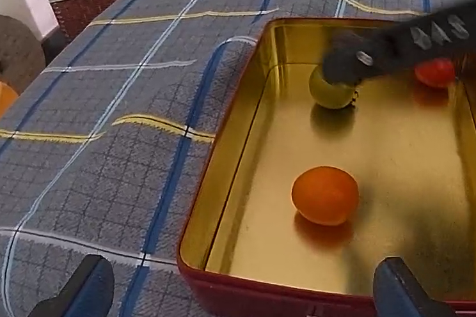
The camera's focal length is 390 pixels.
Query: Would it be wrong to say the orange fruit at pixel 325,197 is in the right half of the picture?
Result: No
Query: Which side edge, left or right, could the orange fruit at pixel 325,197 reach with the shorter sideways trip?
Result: Right
